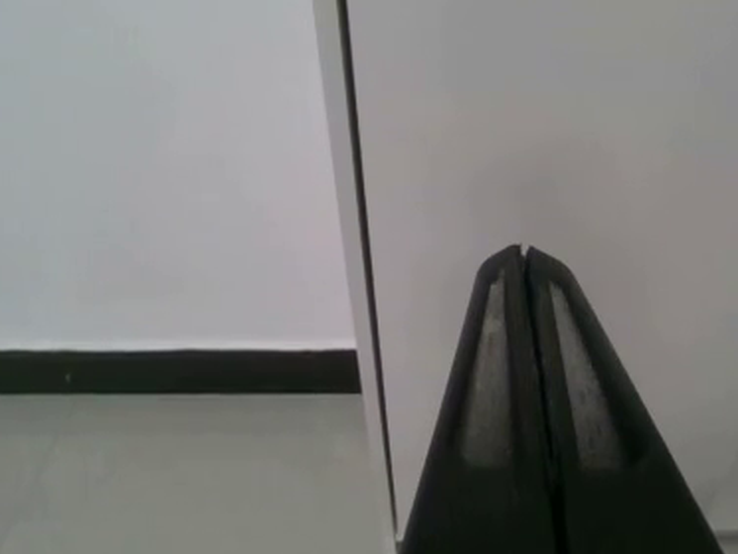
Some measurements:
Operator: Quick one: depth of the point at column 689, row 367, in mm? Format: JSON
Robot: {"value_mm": 348}
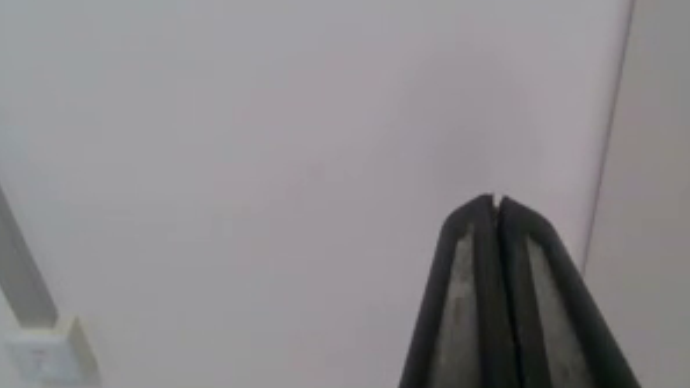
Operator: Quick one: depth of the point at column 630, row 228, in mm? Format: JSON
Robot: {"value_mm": 580}
